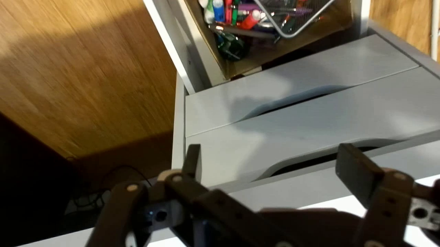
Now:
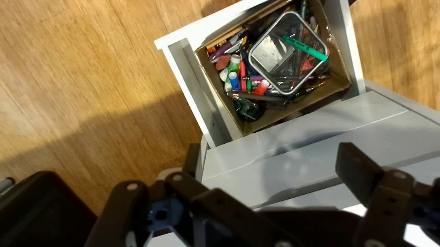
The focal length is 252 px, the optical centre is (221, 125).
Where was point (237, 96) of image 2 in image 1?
[221, 31]
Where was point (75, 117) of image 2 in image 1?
[2, 38]
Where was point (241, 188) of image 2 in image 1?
[234, 152]
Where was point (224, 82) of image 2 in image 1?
[204, 9]
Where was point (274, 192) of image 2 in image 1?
[274, 160]
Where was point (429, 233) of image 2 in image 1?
on the gripper
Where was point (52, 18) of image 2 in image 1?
out of view
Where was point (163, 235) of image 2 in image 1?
hidden
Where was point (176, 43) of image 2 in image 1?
out of view
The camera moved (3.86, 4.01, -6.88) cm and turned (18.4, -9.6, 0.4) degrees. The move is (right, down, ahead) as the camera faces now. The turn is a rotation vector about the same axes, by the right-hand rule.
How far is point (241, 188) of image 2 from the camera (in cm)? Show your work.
Same point in image 1: (234, 152)
Lens distortion: small
With the camera's turn undone = (234, 152) rotated by (-18.4, 9.6, -0.4) degrees = (281, 242)
Shift in y = 242 − 188 = 54 px
Pixels from centre = 242 − 125 = 117 px
Depth = (focal length × move down − pixels from centre × move ahead) ÷ shift = (252 × 4.01 − 117 × (-6.88)) ÷ 54 = (1010.52 − (-804.96)) ÷ 54 = 1815.48 ÷ 54 = 33.6 cm
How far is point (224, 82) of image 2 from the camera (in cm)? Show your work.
Same point in image 1: (204, 9)
Lens distortion: small
With the camera's turn undone = (204, 9) rotated by (-18.4, 9.6, -0.4) degrees = (246, 97)
Shift in x = 246 − 224 = 22 px
Pixels from centre = 246 − 221 = 25 px
Depth = (focal length × move right − pixels from centre × move ahead) ÷ shift = (252 × 3.86 − 25 × (-6.88)) ÷ 22 = (972.72 − (-172)) ÷ 22 = 1144.72 ÷ 22 = 52.0 cm
